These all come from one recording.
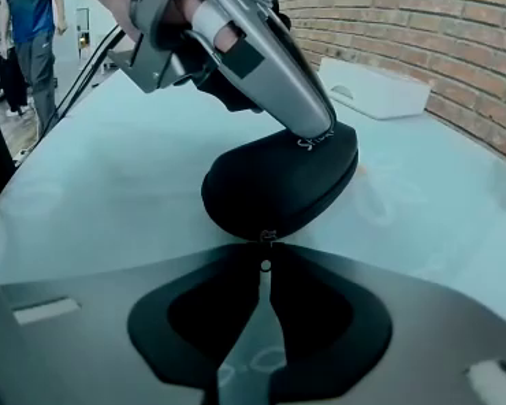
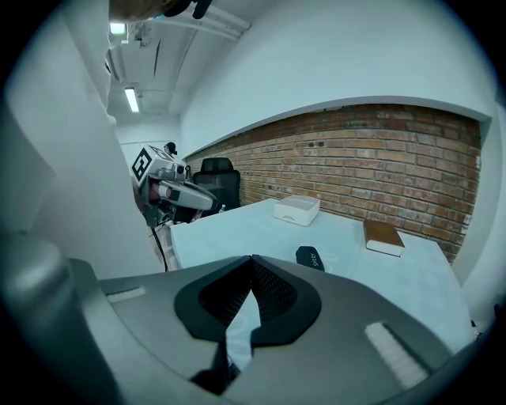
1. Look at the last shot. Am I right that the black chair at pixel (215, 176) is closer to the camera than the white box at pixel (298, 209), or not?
no
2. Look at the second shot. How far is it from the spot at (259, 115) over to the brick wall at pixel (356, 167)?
approximately 811mm
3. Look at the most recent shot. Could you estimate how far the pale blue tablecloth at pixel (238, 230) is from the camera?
approximately 545mm
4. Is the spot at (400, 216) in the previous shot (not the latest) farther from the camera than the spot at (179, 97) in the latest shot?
no
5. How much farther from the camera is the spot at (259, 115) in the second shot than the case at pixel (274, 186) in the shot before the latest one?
746mm
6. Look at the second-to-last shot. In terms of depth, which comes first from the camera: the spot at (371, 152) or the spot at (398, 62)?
the spot at (371, 152)
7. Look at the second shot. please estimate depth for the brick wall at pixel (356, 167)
approximately 566mm
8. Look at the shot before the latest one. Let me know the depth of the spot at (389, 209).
approximately 173mm
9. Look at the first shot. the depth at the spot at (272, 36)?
approximately 94mm
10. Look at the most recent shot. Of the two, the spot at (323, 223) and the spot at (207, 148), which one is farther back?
the spot at (207, 148)
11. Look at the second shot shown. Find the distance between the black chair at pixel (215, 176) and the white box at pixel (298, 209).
approximately 962mm
